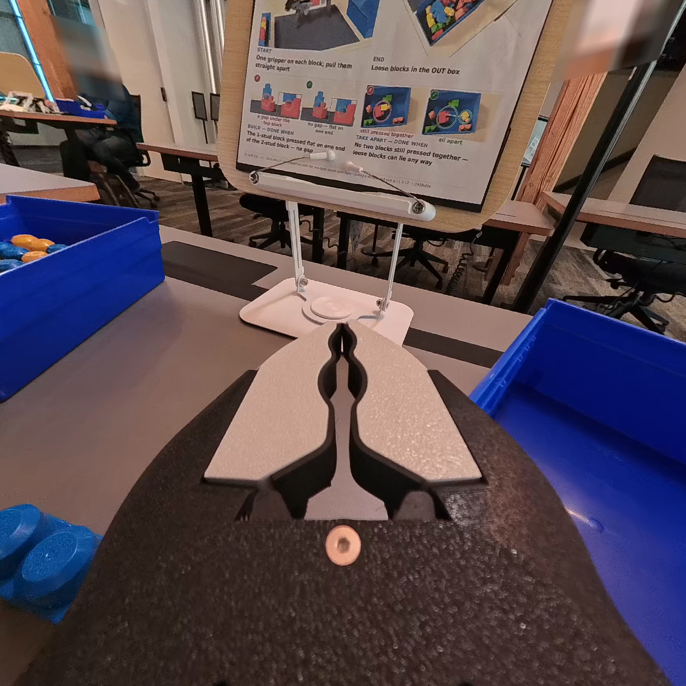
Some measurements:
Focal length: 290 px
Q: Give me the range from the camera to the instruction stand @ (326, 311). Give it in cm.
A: Approximately 41.1 cm
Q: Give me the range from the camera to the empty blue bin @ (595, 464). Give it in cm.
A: Approximately 25.8 cm
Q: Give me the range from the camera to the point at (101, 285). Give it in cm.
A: Approximately 33.4 cm
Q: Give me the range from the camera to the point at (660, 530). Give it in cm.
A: Approximately 21.6 cm
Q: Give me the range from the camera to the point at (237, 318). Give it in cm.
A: Approximately 39.6 cm
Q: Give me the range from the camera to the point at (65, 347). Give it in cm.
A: Approximately 30.2 cm
